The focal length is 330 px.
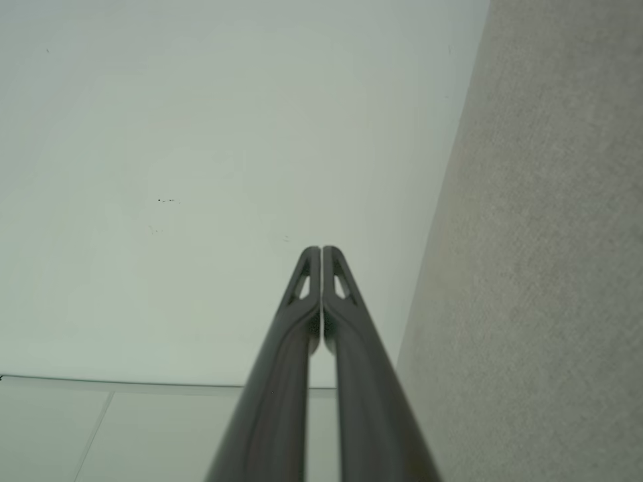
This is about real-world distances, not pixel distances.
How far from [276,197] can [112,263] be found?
0.386 meters

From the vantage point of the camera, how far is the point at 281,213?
0.636 meters

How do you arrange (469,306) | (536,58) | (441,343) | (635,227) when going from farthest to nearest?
(441,343) → (469,306) → (536,58) → (635,227)

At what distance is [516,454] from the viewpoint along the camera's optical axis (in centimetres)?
22.5

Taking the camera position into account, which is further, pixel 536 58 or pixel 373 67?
pixel 373 67

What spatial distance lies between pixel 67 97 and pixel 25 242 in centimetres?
33.3

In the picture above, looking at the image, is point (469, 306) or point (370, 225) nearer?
point (469, 306)

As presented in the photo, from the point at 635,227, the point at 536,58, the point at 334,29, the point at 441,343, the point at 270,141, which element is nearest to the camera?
the point at 635,227

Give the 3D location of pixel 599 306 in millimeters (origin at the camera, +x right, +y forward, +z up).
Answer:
(139, 161, -33)

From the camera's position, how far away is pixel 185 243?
658mm

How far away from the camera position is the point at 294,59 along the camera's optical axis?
1.702 ft

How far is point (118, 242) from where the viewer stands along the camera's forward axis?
658mm

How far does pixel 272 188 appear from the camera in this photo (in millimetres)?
633

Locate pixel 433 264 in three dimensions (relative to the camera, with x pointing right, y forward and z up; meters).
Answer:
(0.140, 0.414, -0.030)

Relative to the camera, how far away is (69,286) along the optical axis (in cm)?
71.8

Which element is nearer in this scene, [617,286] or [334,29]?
[617,286]

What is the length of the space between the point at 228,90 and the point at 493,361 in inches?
21.43

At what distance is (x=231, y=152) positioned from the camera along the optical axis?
60.1 centimetres

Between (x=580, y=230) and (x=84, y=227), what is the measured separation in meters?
0.771

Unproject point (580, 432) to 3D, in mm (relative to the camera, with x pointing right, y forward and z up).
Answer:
(139, 171, -103)

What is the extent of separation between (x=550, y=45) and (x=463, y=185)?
0.142m

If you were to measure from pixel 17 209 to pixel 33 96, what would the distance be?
0.230m

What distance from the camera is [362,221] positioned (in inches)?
26.68
